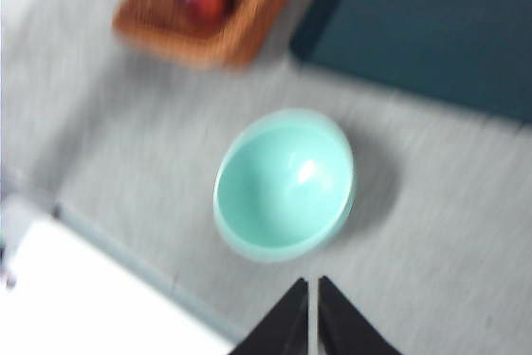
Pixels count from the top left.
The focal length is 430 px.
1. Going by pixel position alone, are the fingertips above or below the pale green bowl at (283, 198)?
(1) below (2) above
1
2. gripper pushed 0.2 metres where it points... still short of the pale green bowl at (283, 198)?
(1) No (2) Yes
2
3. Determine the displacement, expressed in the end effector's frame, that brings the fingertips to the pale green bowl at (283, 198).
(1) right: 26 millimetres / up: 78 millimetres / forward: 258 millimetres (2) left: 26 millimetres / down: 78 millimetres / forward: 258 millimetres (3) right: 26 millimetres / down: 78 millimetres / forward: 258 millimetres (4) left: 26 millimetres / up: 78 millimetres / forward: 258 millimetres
2
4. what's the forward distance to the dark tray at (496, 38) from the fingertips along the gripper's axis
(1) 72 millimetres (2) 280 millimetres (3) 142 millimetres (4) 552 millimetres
2
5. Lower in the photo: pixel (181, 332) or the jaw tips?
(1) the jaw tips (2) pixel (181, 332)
2
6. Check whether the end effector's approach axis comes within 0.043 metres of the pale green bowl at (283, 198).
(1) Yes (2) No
2
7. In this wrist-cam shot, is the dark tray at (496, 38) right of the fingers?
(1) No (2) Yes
2
